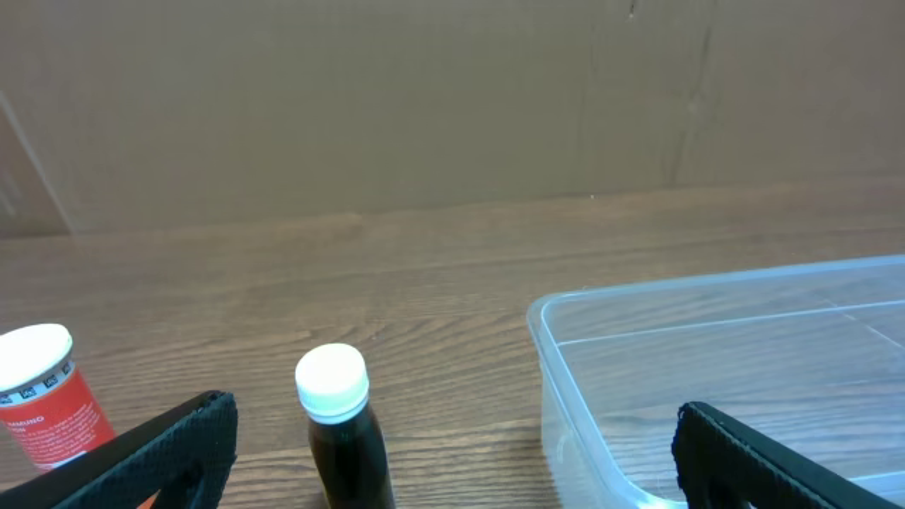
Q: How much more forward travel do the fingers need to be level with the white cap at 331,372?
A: 78 millimetres more.
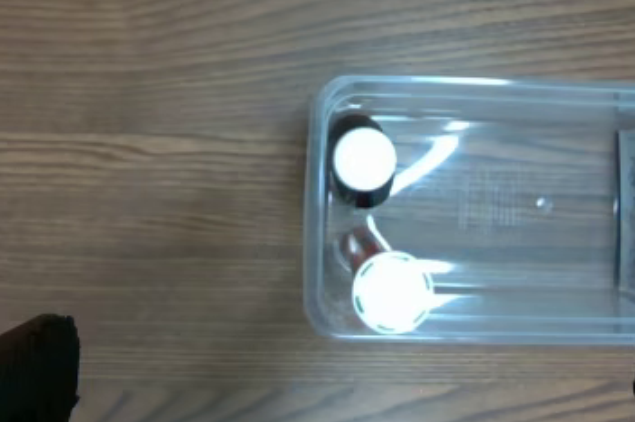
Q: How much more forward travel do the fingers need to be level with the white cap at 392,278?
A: 122 millimetres more.
